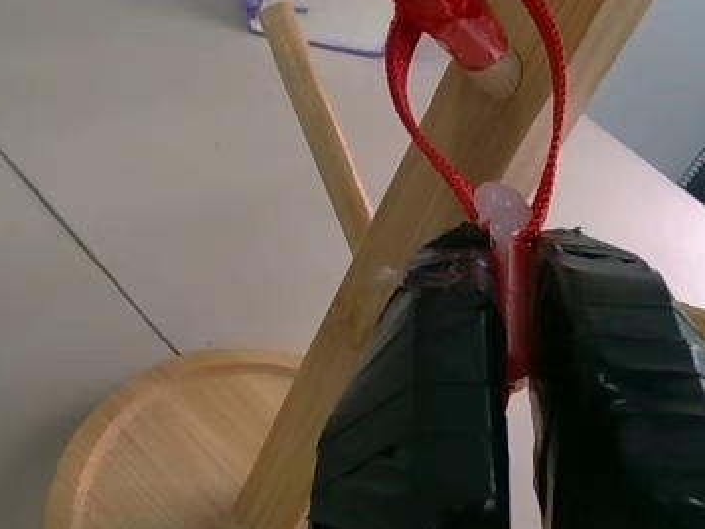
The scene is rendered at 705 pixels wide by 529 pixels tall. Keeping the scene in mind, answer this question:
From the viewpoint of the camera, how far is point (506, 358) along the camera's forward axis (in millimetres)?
77

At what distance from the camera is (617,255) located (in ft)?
0.27

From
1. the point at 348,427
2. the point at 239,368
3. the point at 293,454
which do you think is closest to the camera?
the point at 348,427

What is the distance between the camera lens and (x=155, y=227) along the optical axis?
0.32 m

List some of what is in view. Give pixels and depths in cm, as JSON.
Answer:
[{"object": "red keychain", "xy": [457, 12], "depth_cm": 10.7}]

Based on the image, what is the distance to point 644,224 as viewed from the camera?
1.698 feet

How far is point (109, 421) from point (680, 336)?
21.0cm

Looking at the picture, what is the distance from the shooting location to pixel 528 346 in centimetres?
8.4

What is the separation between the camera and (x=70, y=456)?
9.37 inches

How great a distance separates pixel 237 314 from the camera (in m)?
0.30

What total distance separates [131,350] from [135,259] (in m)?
0.04

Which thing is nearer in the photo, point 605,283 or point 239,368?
point 605,283

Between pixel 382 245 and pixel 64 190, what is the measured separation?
195mm

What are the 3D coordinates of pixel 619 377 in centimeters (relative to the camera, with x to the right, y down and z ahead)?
(2.3, 1.0, 6.5)

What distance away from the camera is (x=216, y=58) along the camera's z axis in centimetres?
43.6

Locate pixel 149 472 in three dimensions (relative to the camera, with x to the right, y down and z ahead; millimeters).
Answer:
(-58, 60, 239)

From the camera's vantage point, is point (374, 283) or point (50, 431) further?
point (50, 431)
